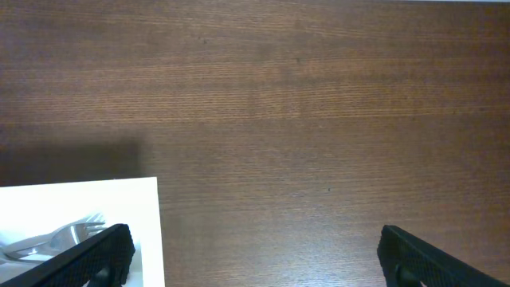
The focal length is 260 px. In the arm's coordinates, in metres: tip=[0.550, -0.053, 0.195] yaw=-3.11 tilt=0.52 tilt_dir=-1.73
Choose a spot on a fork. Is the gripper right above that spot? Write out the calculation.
Fork: at (52, 243)
Going straight down, the gripper lands at: (233, 186)
Error right in the image ≈ -0.189 m
Error up in the image ≈ -0.059 m
Image right, in the arm's axes = (cos(yaw), sin(yaw)) = (cos(-3.11), sin(-3.11)) = (-1.000, -0.032)
Image up, in the arm's axes = (-sin(yaw), cos(yaw)) = (0.032, -1.000)
Move = error right × image right + error up × image up = -0.189 × (-1.000, -0.032) + (-0.059) × (0.032, -1.000) = (0.187, 0.065) m
New position = tip + move = (0.550, -0.053) + (0.187, 0.065) = (0.737, 0.012) m
Length of the move = √(0.187² + 0.065²) = 0.198 m
Lined up (within 0.02 m)? 0.198 ≥ 0.02, so no
